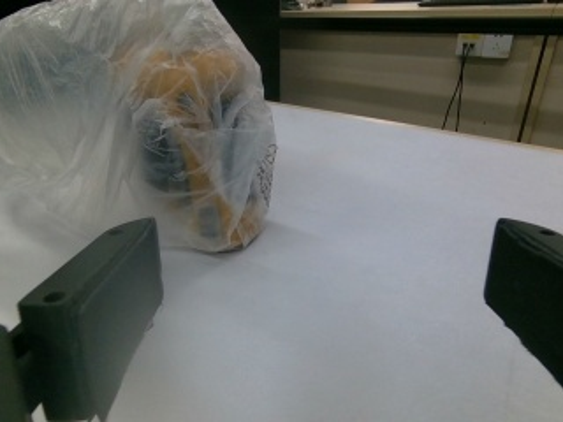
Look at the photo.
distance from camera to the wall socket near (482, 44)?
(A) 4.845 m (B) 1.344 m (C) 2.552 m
B
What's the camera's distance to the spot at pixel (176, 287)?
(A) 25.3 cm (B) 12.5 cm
A
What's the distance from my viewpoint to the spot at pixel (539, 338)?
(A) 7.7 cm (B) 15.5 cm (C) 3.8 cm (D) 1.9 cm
A
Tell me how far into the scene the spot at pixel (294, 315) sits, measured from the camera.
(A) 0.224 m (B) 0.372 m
A
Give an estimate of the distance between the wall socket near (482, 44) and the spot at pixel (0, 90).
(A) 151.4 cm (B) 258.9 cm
A
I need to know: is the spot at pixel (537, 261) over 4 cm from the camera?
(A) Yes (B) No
A
